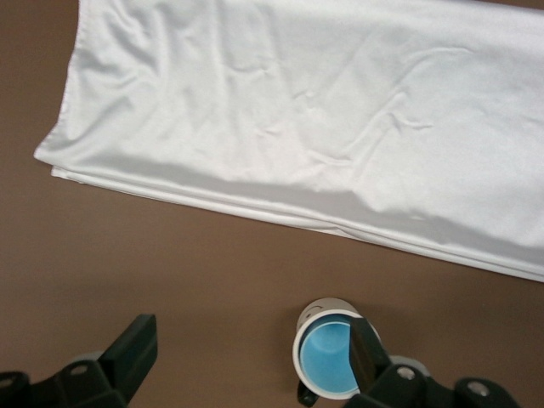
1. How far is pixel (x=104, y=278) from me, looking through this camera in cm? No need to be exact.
Maybe 46cm.
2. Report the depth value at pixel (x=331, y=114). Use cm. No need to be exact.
I'd estimate 45cm.
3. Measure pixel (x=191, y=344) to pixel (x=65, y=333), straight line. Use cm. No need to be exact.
18cm or so.
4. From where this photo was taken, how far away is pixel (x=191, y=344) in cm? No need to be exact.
Looks like 45cm.
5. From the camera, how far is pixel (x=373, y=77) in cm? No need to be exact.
I'd estimate 45cm.
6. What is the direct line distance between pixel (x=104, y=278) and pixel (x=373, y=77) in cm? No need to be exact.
~47cm
